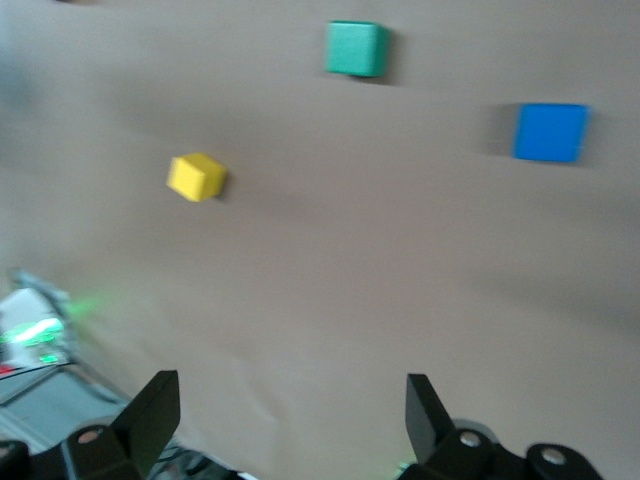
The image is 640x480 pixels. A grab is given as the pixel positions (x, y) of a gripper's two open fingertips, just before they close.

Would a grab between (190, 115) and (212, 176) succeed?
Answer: No

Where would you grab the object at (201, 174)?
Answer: [[187, 147], [209, 204]]

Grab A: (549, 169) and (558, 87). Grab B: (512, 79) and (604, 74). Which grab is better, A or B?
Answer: A

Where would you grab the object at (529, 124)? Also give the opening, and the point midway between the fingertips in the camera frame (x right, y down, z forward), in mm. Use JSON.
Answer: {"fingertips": [[504, 126], [589, 130]], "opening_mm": 73, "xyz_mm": [214, -108, 369]}

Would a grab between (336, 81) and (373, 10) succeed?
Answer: Yes

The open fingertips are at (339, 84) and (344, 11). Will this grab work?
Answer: Yes

